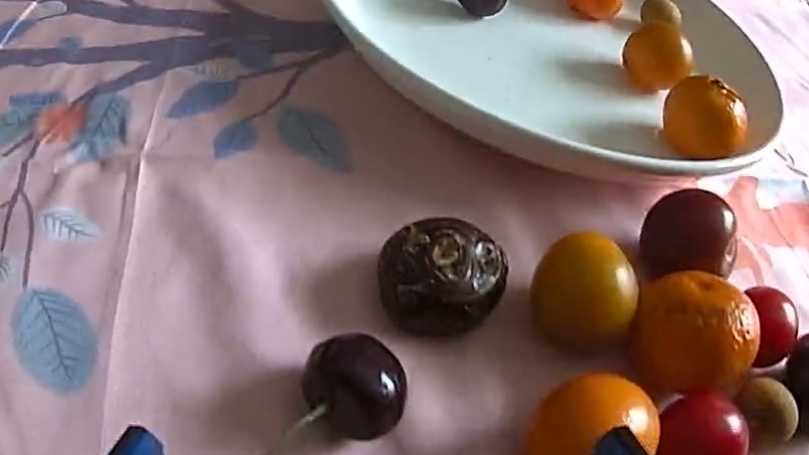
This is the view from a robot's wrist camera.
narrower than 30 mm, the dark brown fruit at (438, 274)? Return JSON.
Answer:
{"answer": false}
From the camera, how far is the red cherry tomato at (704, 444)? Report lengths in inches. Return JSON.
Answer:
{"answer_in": 6.2}
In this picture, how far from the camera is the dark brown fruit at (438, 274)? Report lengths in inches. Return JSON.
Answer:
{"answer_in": 7.3}
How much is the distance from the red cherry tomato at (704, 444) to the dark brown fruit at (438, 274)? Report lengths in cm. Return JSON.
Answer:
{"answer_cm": 9.7}
